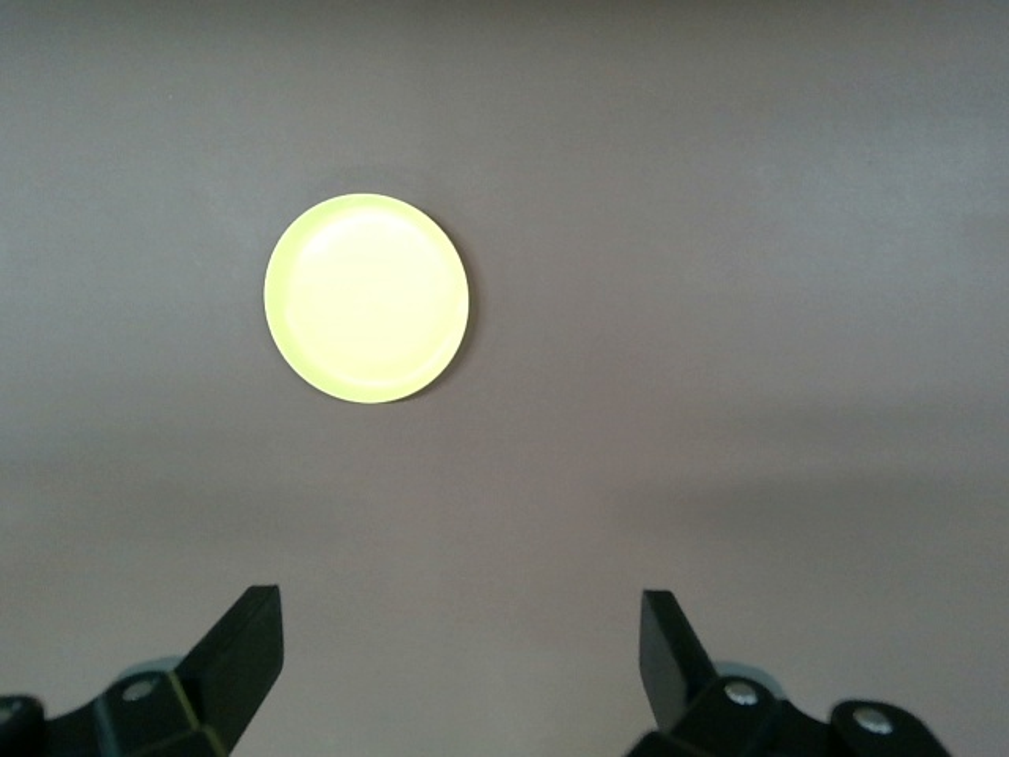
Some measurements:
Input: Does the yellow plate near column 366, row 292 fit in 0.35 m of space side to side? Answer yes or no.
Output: yes
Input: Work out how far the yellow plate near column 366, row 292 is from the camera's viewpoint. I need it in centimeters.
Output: 55.6
